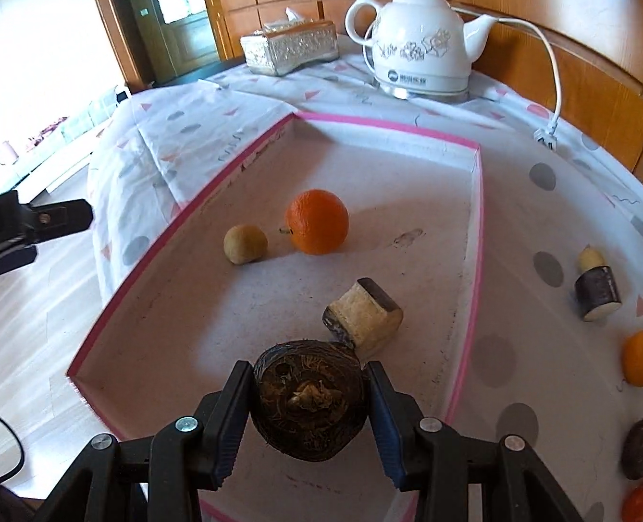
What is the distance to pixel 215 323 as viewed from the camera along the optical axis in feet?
0.53

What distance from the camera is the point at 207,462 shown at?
5.7cm

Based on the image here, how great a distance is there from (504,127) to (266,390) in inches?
12.77

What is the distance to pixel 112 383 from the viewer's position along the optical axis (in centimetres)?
13.8

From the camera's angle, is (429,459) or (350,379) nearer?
(429,459)

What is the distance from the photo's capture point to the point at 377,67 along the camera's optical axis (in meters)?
0.36

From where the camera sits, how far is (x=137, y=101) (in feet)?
1.54

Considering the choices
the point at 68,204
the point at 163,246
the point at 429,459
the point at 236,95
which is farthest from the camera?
the point at 236,95

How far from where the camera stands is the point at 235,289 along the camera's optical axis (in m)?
0.18

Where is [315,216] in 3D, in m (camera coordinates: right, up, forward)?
(-0.003, 0.025, 0.162)

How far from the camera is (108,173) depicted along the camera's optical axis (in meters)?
0.34

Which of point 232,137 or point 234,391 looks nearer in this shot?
point 234,391

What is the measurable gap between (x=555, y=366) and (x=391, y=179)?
18.3cm

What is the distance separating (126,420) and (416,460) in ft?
0.51

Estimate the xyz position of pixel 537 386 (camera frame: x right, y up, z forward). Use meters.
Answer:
(0.124, -0.066, 0.123)

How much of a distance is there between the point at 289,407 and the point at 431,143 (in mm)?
241

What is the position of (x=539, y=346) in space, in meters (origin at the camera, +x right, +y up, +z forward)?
(0.132, -0.047, 0.137)

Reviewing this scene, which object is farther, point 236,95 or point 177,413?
point 236,95

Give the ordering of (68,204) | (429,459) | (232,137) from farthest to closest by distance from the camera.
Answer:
(232,137)
(68,204)
(429,459)

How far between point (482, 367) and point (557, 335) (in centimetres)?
6.5

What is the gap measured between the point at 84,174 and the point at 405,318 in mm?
2406

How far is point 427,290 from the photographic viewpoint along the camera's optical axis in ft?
0.54

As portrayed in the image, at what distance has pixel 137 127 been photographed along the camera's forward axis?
42.8 centimetres
